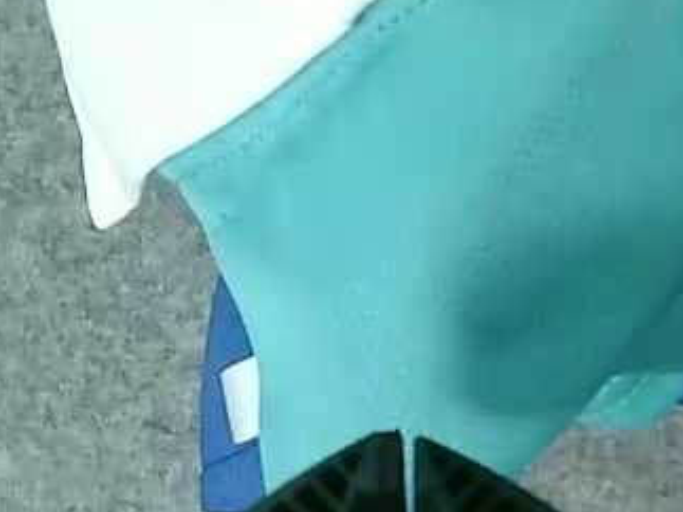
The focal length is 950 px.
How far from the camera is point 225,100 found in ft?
0.49

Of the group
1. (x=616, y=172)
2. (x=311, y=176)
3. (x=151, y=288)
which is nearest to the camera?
(x=616, y=172)

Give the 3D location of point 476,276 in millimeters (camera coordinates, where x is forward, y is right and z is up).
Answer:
(131, 19, -3)

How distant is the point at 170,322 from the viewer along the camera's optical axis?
259 mm

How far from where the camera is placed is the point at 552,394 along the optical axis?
0.13m

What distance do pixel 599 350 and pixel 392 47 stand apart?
0.165ft

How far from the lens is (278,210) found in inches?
5.96

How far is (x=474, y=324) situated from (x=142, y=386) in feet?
0.50

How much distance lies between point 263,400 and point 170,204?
107 mm

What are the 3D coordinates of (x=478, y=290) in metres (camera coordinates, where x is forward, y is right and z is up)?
(0.131, 0.019, -0.005)

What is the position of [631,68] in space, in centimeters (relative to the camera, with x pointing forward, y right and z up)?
(12.3, 3.8, 2.5)

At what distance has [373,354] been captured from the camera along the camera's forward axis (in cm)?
14.1

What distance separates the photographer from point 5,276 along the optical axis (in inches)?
11.06

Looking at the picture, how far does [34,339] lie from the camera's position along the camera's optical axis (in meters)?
0.28

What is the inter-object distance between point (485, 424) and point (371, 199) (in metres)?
0.04

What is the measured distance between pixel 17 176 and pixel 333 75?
163 mm

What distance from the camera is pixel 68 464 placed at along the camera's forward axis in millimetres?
279

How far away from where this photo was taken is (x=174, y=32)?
0.498 ft

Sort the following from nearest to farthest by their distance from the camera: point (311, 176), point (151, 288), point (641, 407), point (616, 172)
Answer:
point (616, 172), point (311, 176), point (641, 407), point (151, 288)

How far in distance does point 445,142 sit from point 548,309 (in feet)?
0.09

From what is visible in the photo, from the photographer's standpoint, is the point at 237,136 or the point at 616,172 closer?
the point at 616,172

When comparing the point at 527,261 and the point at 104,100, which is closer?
the point at 527,261

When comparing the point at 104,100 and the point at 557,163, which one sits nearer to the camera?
the point at 557,163
